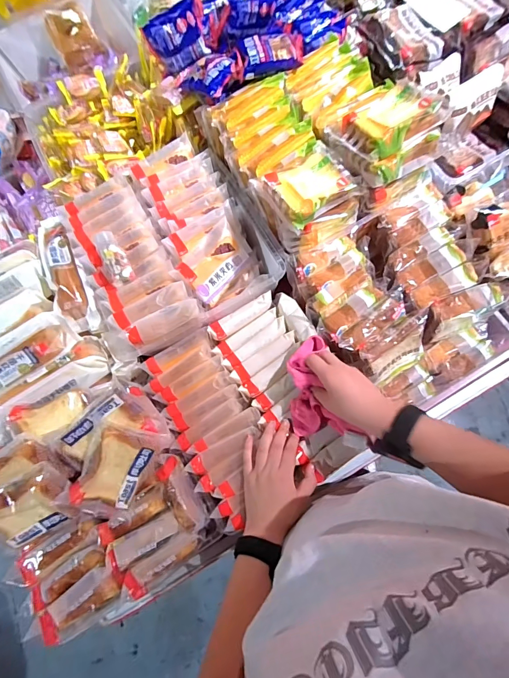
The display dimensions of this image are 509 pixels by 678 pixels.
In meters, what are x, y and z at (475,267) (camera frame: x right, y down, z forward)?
(0.357, -0.115, 0.577)

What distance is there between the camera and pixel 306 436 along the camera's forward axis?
543 millimetres

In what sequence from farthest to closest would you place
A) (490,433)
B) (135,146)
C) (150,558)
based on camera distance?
1. (490,433)
2. (135,146)
3. (150,558)

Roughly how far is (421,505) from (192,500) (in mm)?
340

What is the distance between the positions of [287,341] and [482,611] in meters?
0.434

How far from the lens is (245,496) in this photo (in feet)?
1.736

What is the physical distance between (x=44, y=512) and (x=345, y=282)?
0.568m

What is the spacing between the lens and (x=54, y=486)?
0.498 metres

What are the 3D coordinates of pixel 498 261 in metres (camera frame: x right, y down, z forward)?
(0.384, -0.122, 0.563)

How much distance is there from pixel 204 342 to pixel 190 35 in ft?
1.733

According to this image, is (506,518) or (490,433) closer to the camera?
(506,518)

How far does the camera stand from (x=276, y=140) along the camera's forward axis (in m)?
0.567

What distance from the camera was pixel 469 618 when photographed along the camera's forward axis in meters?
0.200

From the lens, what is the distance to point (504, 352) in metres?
0.613

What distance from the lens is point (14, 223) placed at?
744 mm

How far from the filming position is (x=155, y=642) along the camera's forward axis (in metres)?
1.196

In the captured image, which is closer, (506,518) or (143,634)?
(506,518)

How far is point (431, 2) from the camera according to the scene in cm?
60.5

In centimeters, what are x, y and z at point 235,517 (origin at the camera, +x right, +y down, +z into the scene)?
(-2.8, 26.4, 52.9)

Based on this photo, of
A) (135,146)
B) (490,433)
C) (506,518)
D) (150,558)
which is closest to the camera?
(506,518)

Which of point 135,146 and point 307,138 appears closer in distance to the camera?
point 307,138

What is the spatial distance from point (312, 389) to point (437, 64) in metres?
0.584

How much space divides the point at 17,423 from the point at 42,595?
0.830 ft
